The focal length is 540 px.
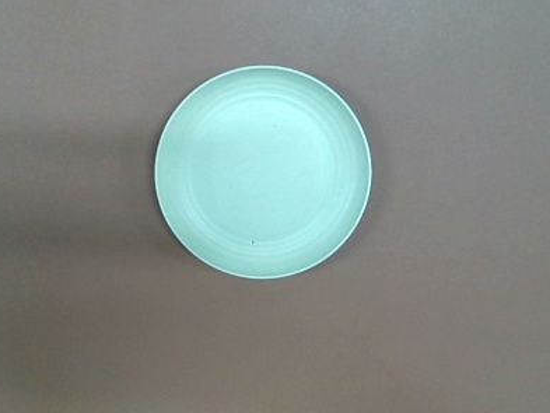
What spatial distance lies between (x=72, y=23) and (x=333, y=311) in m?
0.421

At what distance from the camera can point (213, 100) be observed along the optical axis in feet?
1.838

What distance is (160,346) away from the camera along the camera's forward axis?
0.642 metres

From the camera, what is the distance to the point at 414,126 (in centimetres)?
57.8

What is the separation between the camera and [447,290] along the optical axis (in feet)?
2.061

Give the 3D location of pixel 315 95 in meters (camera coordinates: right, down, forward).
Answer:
(0.041, -0.111, 0.557)

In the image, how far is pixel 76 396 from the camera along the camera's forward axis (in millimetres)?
659

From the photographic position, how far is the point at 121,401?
2.171ft

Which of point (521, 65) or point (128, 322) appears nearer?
point (521, 65)

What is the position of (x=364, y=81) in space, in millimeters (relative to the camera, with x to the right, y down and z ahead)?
(91, -127, 565)

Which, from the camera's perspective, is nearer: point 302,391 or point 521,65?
point 521,65

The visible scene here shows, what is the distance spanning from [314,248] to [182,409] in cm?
27.3

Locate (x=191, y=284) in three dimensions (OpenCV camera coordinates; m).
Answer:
(-0.098, 0.091, 0.621)

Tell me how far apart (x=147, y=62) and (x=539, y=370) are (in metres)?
0.579

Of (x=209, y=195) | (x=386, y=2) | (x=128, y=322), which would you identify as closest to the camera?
(x=386, y=2)

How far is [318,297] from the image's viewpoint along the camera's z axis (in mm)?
628

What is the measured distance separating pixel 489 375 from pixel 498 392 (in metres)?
0.029

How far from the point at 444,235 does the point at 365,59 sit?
0.212m

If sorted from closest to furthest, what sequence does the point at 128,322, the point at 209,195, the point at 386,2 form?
the point at 386,2
the point at 209,195
the point at 128,322

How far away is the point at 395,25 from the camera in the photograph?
1.808ft

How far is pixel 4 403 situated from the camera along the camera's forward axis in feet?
2.166

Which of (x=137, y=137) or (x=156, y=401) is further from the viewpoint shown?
(x=156, y=401)

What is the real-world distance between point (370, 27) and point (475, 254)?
27.4 cm
